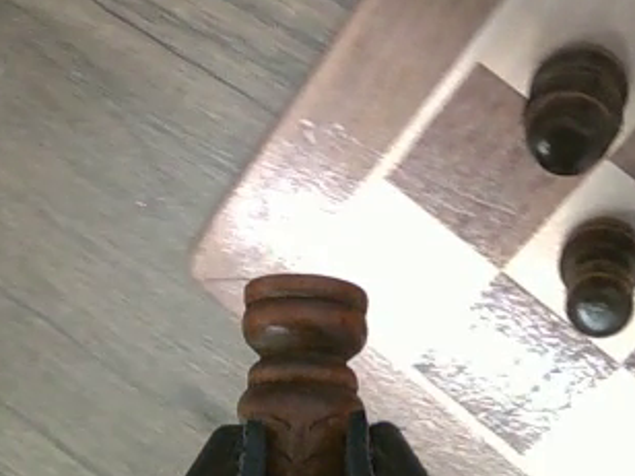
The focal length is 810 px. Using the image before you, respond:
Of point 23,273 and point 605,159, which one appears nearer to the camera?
point 605,159

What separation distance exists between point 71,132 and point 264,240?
0.074m

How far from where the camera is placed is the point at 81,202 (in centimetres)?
22.6

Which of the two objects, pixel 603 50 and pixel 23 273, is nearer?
pixel 603 50

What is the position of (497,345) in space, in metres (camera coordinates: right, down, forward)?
(0.038, 0.022, 0.171)

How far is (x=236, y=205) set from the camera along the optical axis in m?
0.181

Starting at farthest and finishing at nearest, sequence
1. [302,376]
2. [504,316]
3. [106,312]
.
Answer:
[106,312]
[504,316]
[302,376]

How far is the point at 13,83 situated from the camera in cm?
22.0

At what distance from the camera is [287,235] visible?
179 mm

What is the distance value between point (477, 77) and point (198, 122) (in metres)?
0.080

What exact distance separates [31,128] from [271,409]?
0.159 metres

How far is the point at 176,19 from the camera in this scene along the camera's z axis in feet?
0.646

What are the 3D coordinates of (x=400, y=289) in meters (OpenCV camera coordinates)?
(0.018, 0.011, 0.175)

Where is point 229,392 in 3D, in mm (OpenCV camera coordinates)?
(-25, 44, 232)

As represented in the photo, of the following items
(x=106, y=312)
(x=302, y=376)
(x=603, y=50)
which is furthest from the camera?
(x=106, y=312)

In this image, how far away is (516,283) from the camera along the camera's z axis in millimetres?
165

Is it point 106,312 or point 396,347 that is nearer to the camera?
point 396,347

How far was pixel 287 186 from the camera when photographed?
0.575 ft

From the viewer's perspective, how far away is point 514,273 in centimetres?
16.5

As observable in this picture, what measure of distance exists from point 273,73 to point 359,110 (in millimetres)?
38

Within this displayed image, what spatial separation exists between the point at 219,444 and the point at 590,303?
0.245 ft

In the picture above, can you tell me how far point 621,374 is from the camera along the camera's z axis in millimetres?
164
